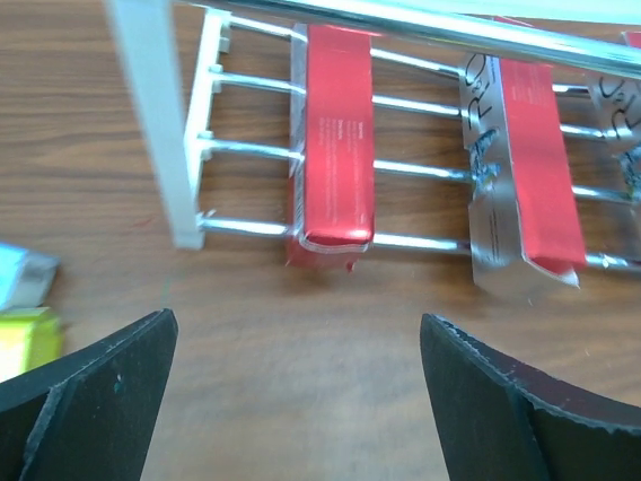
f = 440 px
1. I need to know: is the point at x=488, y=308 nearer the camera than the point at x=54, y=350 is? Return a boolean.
false
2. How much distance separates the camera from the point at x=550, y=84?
11.8 inches
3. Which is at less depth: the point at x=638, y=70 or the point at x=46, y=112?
the point at x=638, y=70
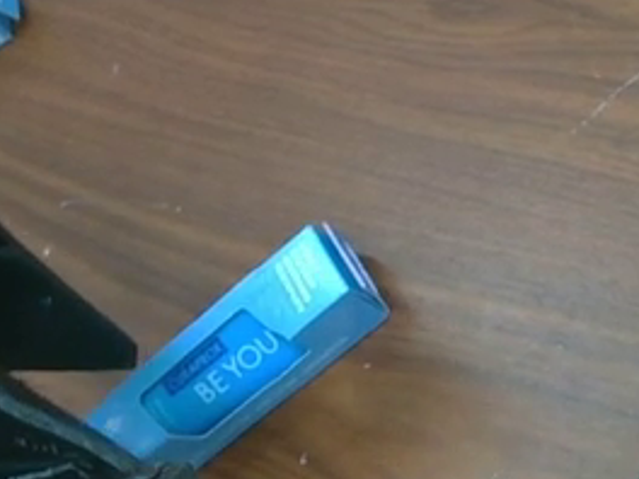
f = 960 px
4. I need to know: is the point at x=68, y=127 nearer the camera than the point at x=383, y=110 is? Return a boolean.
false
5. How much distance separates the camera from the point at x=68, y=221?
20.4 inches
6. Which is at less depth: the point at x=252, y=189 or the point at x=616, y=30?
the point at x=616, y=30
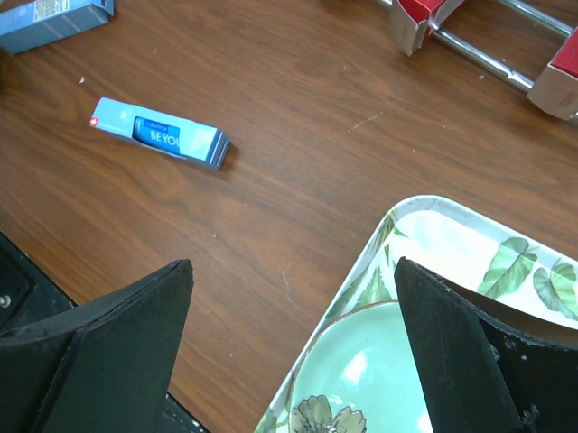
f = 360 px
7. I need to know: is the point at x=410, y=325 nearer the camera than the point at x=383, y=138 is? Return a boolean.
true
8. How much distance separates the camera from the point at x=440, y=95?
13.7 inches
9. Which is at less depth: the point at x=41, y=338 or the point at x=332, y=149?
the point at x=41, y=338
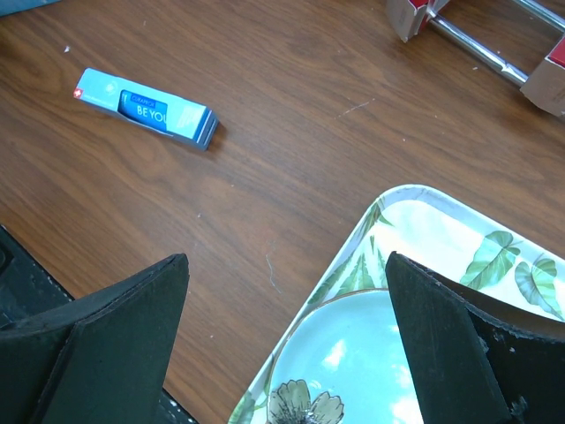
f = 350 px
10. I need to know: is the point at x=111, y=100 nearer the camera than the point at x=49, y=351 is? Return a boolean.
false
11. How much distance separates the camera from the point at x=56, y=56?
17.2 inches
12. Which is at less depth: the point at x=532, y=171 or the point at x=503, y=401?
the point at x=503, y=401
